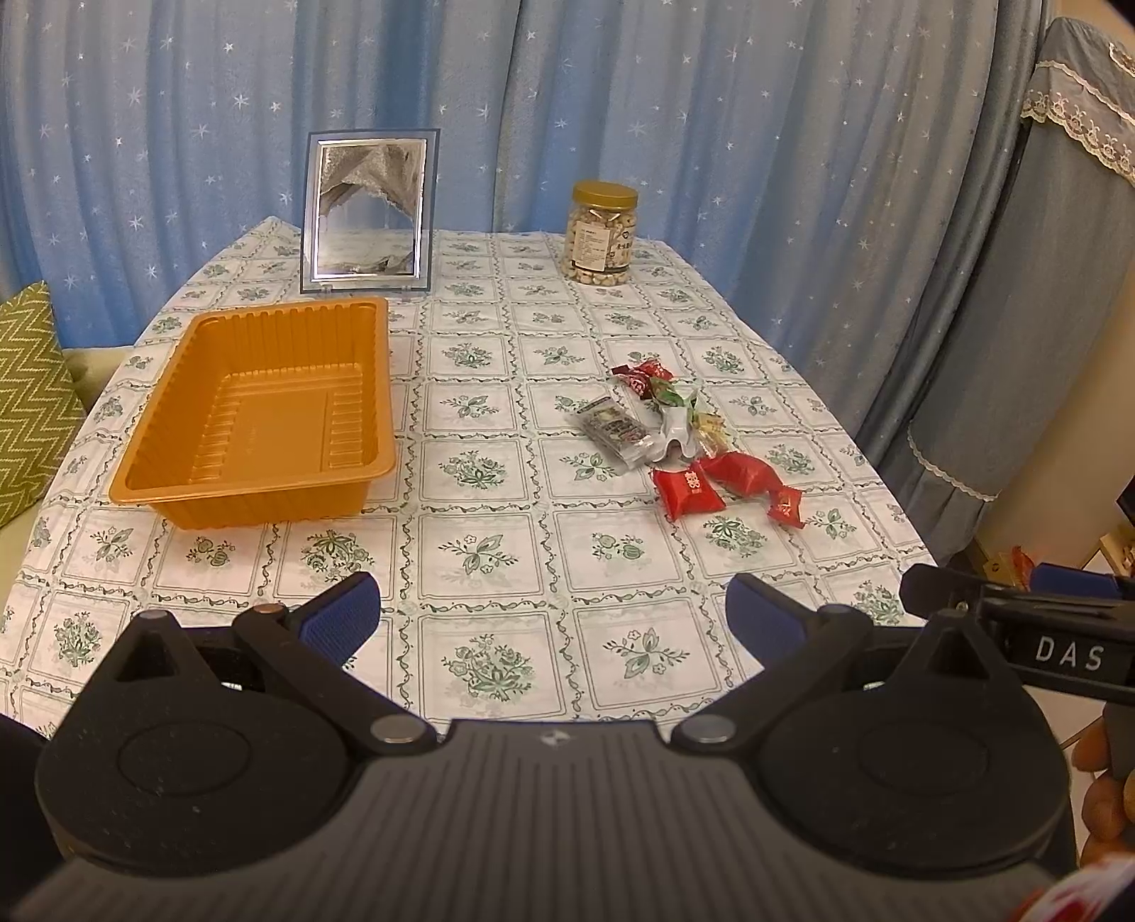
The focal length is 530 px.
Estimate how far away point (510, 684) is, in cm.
29.3
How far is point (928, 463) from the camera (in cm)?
118.5
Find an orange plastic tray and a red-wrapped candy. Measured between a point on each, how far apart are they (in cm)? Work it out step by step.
Orange plastic tray: pixel (266, 420), depth ≈ 44.1 cm
Red-wrapped candy: pixel (683, 491), depth ≈ 40.1 cm
Gap in the image plane ≈ 37.2 cm
Depth gap = 44.1 − 40.1 = 4.0 cm
Total distance = √(gap in the image plane² + depth gap²) = √(37.2² + 4.0²) = 37.4 cm
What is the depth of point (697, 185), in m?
0.98
